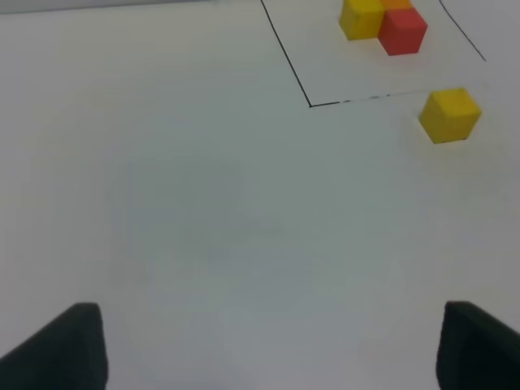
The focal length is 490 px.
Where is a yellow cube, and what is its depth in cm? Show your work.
Location: (448, 118)
Edge pixels: (419, 119), (480, 111)
Apparent size = √((480 − 419)² + (119 − 111)²) = 62 px
Real size ≈ 6.2 cm
Distance = focal length × real size / apparent size = 490 × 6.2 / 62 = 49.0 cm
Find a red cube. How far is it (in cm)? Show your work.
Location: (403, 28)
Edge pixels: (378, 33), (426, 30)
Apparent size = √((426 − 378)² + (33 − 30)²) = 48 px
Real size ≈ 5.8 cm
Distance = focal length × real size / apparent size = 490 × 5.8 / 48 = 59.2 cm
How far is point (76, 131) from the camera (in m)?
0.505
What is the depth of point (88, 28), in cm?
61.7
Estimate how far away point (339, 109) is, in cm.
54.9
